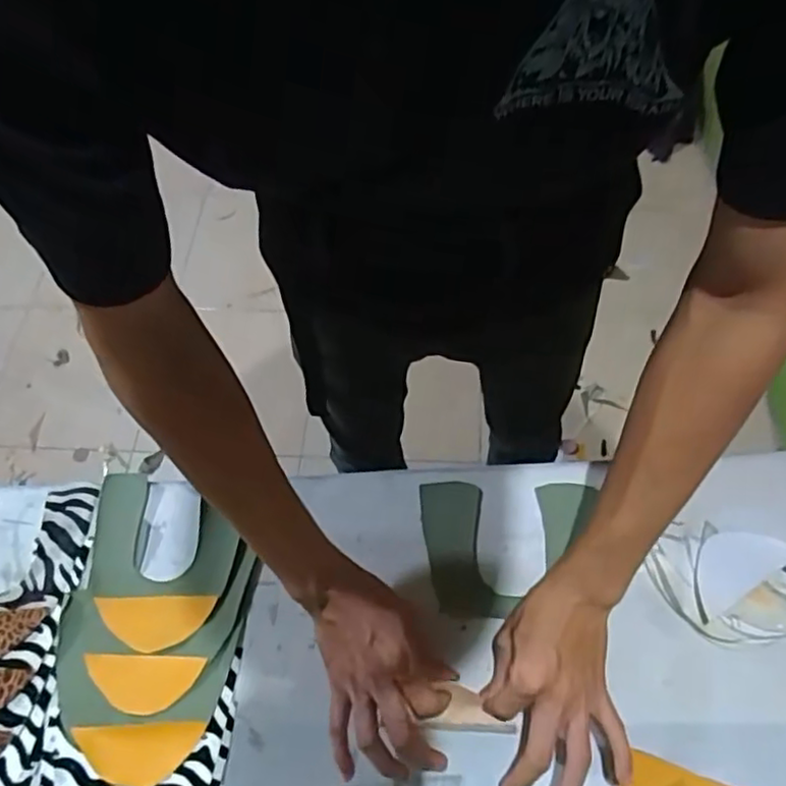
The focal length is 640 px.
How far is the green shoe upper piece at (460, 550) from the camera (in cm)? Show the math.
Edge pixels: (419, 496), (597, 496)
True size ~ 16.1 cm
Size in pixels = 597 - 419 = 178 px
Distance = focal length * true size / size in pixels = 640 * 16.1 / 178 = 57.9 cm
